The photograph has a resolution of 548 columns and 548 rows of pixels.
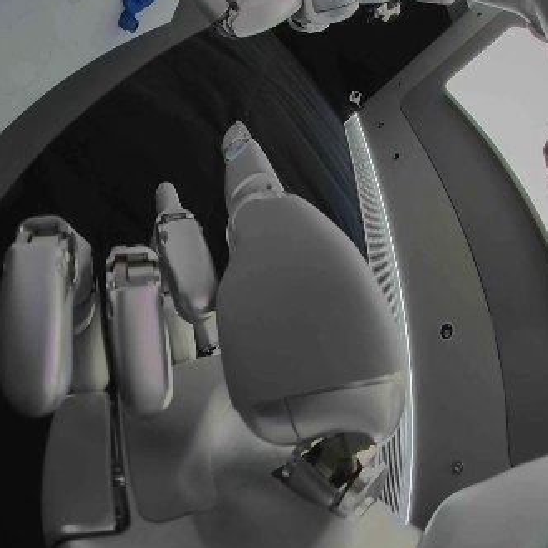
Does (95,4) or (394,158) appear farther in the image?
(394,158)

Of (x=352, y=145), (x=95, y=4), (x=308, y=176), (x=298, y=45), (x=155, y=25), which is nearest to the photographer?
(x=95, y=4)

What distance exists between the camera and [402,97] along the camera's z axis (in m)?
2.298

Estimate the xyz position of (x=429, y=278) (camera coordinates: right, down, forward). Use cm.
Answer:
(127.1, 7.5, 163.6)

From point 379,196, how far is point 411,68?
1713mm

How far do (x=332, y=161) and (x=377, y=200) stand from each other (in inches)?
24.84

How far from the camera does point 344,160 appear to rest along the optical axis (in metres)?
2.457

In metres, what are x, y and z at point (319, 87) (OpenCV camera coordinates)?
(0.724, -2.033, 2.652)

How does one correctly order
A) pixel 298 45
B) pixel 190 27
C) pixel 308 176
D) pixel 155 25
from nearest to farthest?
pixel 155 25
pixel 190 27
pixel 308 176
pixel 298 45

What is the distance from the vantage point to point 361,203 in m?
2.448

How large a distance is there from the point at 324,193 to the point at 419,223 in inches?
37.68

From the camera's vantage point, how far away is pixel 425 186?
1850mm

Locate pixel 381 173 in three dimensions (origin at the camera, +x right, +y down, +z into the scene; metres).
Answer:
(1.252, -0.856, 2.319)

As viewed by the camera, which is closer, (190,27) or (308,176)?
(190,27)

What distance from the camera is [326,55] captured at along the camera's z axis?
2.326m

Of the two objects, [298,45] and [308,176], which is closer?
[308,176]

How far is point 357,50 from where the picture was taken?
2282 mm

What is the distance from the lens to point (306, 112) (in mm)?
1897

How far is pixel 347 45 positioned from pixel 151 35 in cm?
307.6

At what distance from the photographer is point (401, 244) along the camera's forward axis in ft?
6.309

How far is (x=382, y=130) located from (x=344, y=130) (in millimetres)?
674

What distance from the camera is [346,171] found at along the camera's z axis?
2385 mm

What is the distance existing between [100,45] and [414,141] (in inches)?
108.58
